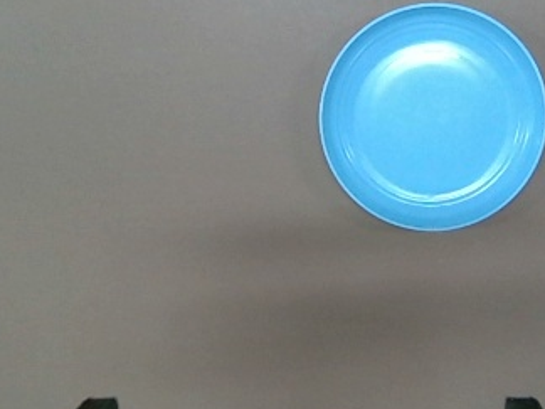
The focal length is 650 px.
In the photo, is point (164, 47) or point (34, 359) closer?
point (164, 47)

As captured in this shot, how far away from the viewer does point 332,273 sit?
61.5 centimetres

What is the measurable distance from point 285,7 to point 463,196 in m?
0.230

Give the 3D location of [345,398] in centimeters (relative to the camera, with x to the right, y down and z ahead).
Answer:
(7.2, 18.7, 63.9)

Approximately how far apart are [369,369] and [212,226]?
202 mm

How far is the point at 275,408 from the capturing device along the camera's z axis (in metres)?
0.653

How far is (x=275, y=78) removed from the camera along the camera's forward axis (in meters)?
0.585

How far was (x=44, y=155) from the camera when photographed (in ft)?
2.087

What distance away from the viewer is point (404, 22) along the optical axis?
0.542 m

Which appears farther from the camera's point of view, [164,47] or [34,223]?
[34,223]

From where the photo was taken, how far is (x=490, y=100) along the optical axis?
0.551 meters

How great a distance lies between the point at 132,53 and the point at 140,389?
1.070 ft

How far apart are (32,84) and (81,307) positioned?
0.216 m

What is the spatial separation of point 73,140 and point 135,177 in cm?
6.7

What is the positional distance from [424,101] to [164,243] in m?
0.277

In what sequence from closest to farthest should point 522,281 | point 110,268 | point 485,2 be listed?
point 485,2
point 522,281
point 110,268

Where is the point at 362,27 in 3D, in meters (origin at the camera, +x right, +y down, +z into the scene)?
(0.079, -0.156, 0.563)

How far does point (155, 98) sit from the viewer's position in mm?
607

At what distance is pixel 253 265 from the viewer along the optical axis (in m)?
0.626

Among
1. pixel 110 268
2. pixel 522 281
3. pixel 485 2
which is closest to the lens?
pixel 485 2

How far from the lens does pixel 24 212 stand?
2.138 feet

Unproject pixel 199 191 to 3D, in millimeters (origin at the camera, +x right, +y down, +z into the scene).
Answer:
(-66, -13, 619)

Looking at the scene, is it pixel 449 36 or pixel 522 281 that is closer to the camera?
pixel 449 36
